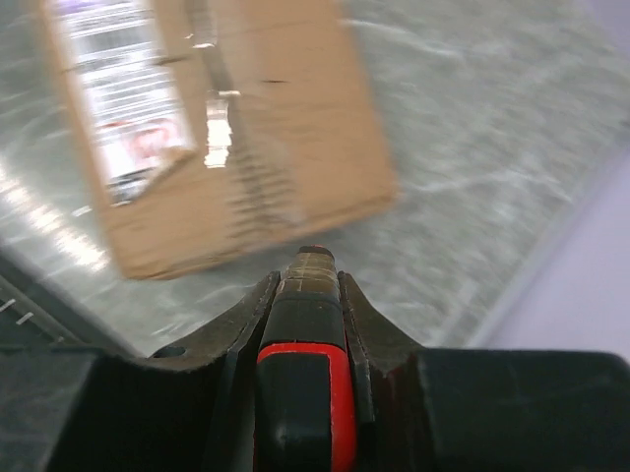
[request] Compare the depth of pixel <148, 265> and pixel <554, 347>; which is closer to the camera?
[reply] Comparing pixel <148, 265> and pixel <554, 347>, the smaller distance from the camera belongs to pixel <148, 265>.
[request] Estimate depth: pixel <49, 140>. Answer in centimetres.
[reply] Relative to the camera, pixel <49, 140> sits at a depth of 38.9 centimeters.
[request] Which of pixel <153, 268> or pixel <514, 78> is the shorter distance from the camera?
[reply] Out of pixel <153, 268> and pixel <514, 78>, closest to the camera is pixel <153, 268>.
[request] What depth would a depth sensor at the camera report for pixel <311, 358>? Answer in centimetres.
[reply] Pixel <311, 358> is at a depth of 7.8 centimeters.
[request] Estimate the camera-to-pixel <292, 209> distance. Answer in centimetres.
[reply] The range from the camera to pixel <292, 209> is 24.8 centimeters.
